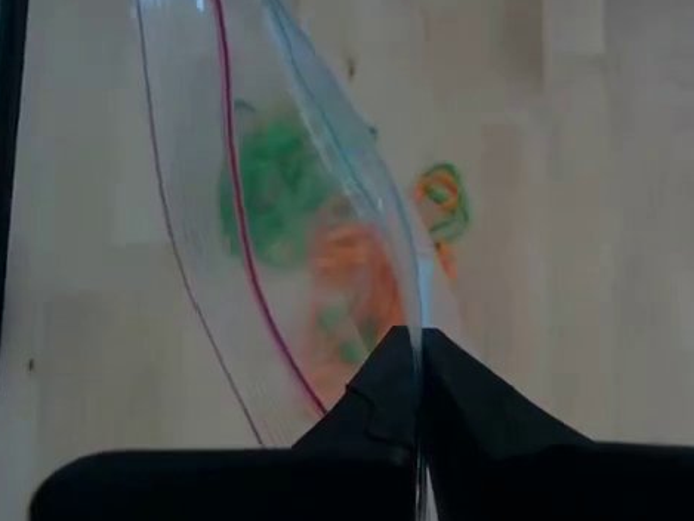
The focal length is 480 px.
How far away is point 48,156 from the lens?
352 mm

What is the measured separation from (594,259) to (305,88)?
0.743ft

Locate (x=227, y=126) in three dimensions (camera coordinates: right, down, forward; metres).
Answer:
(-0.083, -0.093, 0.339)

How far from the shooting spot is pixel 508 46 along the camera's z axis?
0.33 meters

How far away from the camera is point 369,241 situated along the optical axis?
1.017ft

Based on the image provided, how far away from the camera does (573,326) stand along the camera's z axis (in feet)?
1.02

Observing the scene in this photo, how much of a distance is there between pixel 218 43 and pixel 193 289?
0.17m

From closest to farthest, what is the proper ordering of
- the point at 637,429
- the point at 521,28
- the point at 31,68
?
the point at 637,429, the point at 521,28, the point at 31,68

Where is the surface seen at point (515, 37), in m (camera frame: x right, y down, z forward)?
(0.118, -0.156, 0.330)

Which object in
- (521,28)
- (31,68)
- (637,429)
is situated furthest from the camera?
(31,68)

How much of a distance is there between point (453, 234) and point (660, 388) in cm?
16.7

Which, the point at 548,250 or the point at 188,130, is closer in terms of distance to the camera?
the point at 548,250

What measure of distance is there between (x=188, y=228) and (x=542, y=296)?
0.24 m

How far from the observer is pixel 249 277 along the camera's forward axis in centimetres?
33.0

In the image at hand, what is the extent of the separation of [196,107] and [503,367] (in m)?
0.28

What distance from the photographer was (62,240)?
0.34 m

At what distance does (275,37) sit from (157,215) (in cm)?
15.1

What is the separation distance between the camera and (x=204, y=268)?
0.33m

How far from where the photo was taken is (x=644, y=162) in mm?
315

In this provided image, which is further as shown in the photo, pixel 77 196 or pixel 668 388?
pixel 77 196

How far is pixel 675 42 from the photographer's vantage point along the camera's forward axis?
1.050ft

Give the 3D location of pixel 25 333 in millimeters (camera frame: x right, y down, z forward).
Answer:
(-223, 51, 341)

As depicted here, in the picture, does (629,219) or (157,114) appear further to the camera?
(157,114)
